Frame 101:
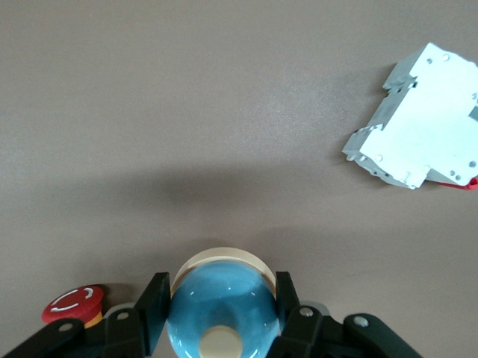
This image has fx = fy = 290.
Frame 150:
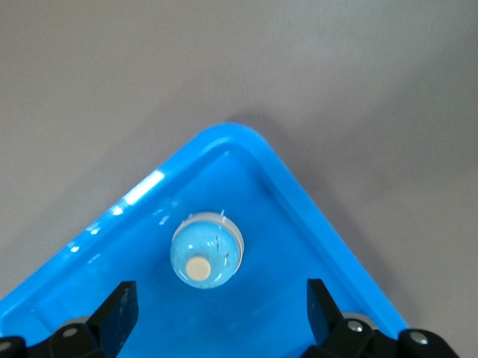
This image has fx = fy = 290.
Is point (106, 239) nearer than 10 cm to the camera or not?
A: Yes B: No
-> B
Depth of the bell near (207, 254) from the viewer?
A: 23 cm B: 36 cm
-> A
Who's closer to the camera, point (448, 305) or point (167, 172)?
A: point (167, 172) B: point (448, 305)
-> A
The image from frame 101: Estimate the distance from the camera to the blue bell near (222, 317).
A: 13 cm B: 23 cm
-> A
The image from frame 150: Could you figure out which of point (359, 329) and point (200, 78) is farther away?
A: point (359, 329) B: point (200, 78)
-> B
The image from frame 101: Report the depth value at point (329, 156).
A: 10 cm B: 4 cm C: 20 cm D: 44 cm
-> C
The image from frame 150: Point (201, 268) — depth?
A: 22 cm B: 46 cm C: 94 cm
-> A
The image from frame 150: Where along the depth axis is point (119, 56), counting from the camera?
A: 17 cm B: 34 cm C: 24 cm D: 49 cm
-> C
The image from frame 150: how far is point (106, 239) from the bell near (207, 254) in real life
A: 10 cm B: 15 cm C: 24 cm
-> A
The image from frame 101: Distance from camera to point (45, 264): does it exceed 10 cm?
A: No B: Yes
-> B
